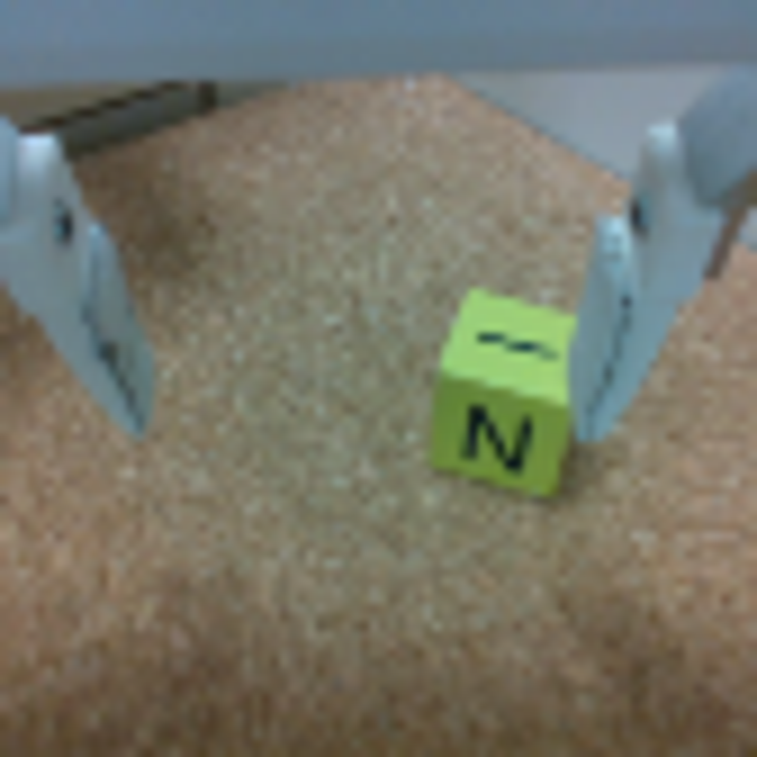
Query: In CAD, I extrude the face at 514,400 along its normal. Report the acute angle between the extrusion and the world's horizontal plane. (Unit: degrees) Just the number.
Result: 5
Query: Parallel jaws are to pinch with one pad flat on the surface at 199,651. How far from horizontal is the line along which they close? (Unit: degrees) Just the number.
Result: 90
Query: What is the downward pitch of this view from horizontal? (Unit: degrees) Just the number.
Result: 44
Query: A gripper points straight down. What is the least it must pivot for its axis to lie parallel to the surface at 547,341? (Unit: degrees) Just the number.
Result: 88
